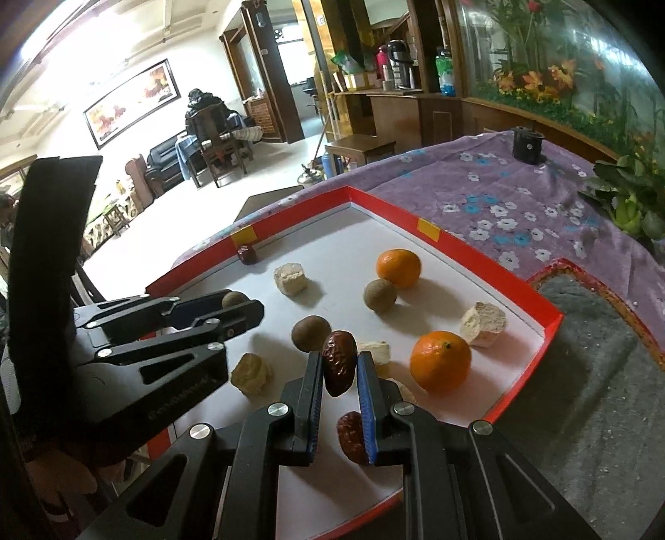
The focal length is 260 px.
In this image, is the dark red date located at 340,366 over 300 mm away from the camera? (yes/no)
No
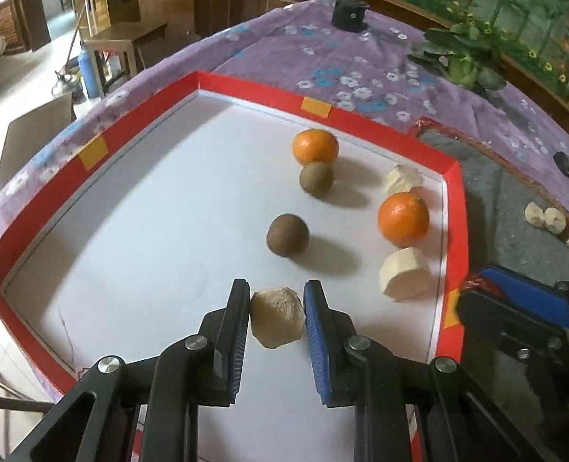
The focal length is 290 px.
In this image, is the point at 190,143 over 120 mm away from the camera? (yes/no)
Yes
